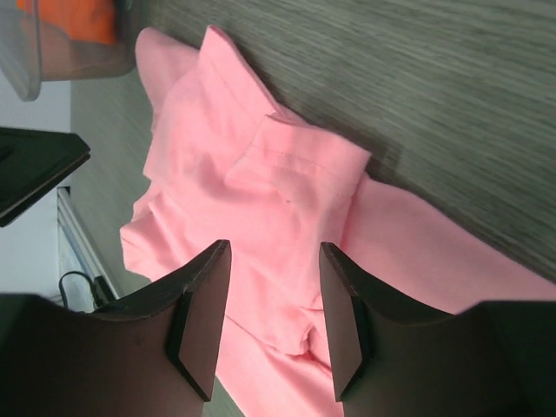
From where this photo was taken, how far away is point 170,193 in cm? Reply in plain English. Measured from the camera, point 170,193 is 25 cm away.
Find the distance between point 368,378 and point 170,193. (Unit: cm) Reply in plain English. A string stretched from point 368,378 to point 170,193 would measure 21 cm.
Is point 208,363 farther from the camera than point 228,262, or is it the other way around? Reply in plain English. When point 208,363 and point 228,262 are compared by camera distance, the farther is point 228,262.
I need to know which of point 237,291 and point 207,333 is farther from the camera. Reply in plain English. Of point 237,291 and point 207,333, the one with the larger depth is point 237,291.
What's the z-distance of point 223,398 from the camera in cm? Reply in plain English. Looking through the camera, point 223,398 is about 30 cm away.
